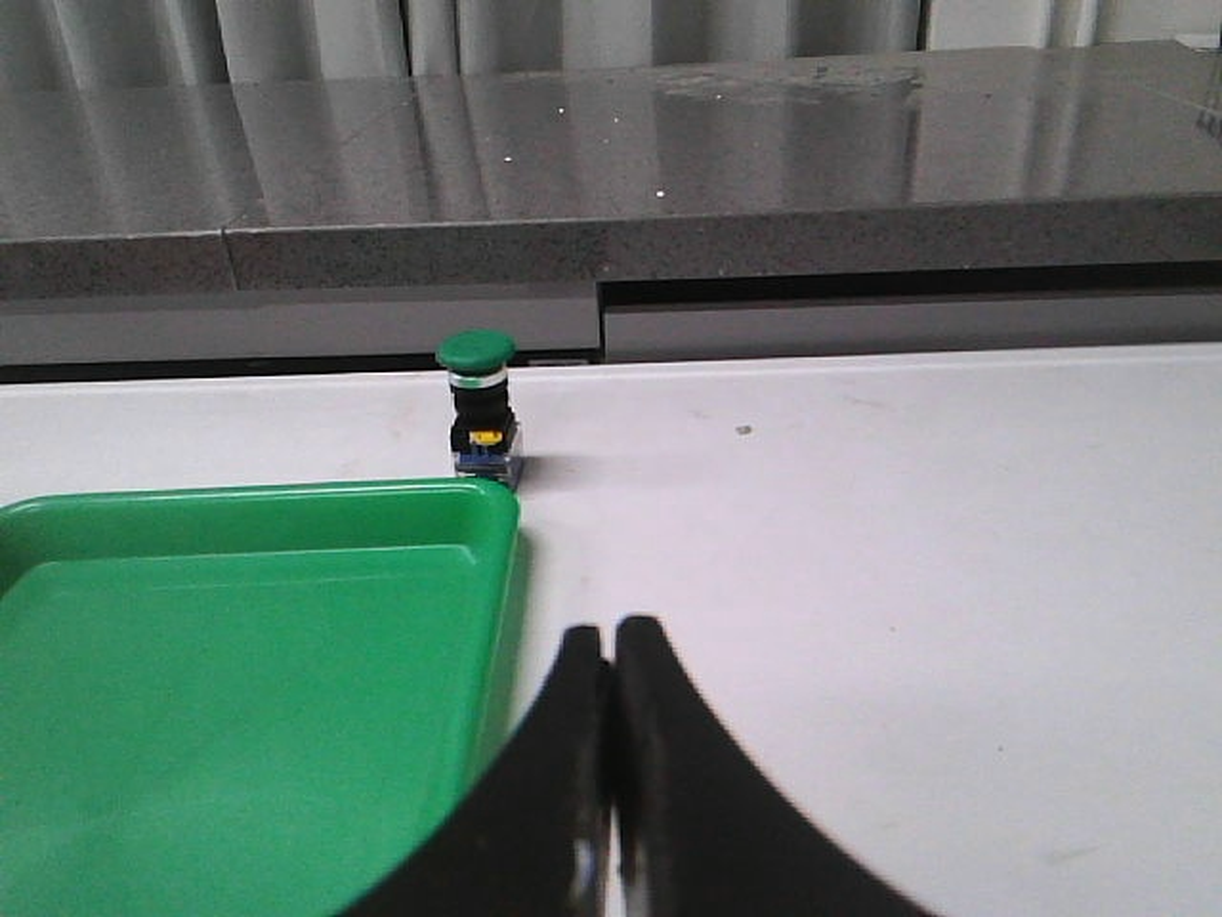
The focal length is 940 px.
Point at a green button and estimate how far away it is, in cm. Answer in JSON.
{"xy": [478, 352], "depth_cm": 44.8}
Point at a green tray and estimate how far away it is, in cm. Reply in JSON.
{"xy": [249, 673], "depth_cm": 37.3}
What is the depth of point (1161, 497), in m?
0.446
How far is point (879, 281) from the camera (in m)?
0.591
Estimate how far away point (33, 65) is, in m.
1.195
